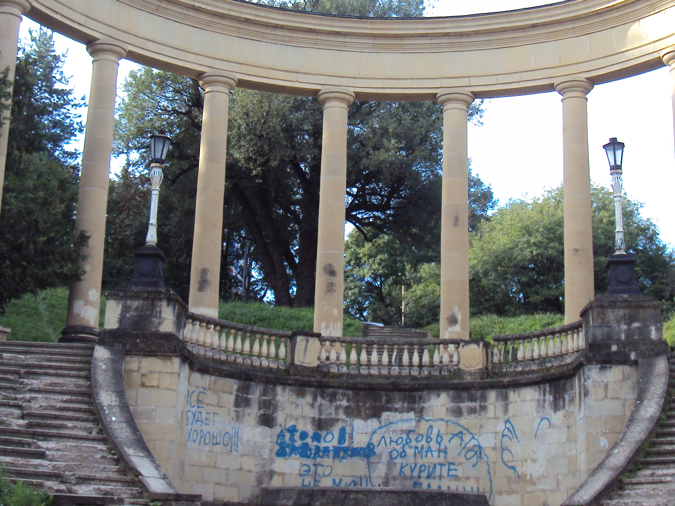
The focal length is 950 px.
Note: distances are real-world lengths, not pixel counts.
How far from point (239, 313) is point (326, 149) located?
17.0 metres

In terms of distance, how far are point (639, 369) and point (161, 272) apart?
44.8 feet

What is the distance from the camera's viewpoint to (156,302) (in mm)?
26810

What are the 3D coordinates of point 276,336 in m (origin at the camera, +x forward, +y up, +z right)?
(31.27, -2.73, -1.98)

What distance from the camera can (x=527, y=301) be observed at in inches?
2576

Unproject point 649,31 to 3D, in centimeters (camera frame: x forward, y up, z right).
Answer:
(3815, 906, 1279)

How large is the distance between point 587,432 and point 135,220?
1730 inches

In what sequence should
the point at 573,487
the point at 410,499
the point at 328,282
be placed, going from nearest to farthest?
the point at 410,499, the point at 573,487, the point at 328,282

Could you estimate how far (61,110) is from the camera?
80.0 metres

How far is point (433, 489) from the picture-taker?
2917 cm

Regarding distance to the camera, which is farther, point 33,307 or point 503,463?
point 33,307

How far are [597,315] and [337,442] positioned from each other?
9.08 metres

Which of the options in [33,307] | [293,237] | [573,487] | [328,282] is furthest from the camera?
[293,237]

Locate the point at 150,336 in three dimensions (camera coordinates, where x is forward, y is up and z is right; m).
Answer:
(26.58, -2.30, -5.15)

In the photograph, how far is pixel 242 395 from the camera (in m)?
29.2

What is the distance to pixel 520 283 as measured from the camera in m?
65.6

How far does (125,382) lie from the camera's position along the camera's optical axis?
26257 mm

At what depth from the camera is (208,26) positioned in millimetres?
40571

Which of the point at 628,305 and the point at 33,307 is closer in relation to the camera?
the point at 628,305

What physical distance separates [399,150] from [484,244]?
12536mm

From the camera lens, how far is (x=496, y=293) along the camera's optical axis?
6593cm

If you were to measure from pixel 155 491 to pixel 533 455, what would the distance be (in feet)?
40.9

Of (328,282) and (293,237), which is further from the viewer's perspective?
(293,237)
